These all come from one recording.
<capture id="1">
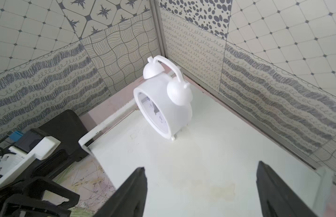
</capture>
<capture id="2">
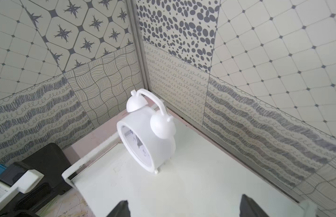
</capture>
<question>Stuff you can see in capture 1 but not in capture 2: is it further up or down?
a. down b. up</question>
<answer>a</answer>
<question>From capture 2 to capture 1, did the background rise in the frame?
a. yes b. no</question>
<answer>a</answer>
